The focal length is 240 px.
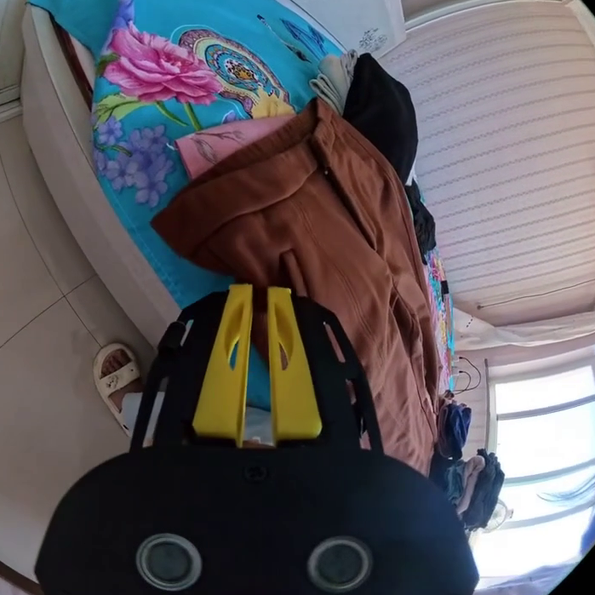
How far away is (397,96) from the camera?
40.6 centimetres

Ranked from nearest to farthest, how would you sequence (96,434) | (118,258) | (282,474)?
(282,474), (118,258), (96,434)

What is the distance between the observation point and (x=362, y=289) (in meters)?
0.27

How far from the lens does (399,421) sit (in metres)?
0.42

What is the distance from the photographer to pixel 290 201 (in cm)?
21.5

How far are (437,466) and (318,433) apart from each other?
3.745 feet

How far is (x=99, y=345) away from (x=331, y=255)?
0.64m

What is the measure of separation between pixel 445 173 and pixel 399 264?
1872 millimetres

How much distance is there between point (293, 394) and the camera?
73mm

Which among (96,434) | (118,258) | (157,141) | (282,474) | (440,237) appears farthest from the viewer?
(440,237)

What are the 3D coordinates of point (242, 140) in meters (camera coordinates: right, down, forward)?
(-0.050, -0.151, 0.197)

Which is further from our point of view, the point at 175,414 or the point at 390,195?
the point at 390,195

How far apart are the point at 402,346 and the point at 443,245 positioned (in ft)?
6.95

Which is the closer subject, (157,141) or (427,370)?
(157,141)

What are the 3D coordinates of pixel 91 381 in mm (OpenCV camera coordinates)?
(-540, 238, 465)

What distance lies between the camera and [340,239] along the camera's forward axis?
260mm

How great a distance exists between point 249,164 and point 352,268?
0.15m

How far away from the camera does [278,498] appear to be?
0.140 feet

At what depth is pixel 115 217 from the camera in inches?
6.85

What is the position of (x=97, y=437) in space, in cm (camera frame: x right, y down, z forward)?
(-53.6, 40.3, 44.7)

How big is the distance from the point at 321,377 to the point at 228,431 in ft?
0.11

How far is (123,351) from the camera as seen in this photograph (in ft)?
1.73

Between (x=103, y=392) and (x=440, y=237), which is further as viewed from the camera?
(x=440, y=237)
